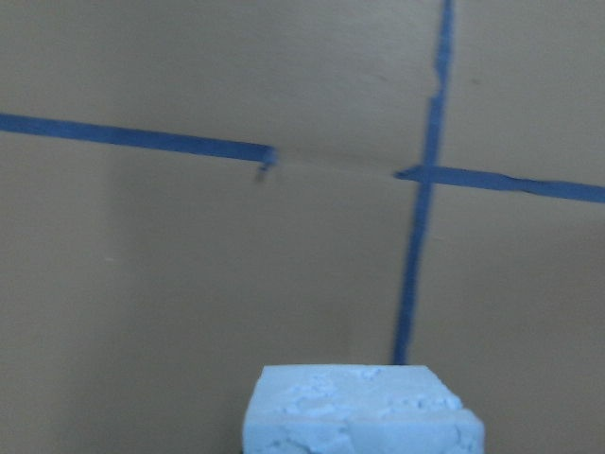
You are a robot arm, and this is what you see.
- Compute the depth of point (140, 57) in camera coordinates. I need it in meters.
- 0.248 meters
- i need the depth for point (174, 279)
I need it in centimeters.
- 24.9 centimeters
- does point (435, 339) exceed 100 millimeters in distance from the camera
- yes
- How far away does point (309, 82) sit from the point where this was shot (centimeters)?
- 25.2 centimeters
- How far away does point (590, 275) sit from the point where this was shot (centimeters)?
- 25.9 centimeters
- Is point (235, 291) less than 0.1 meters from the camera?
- no
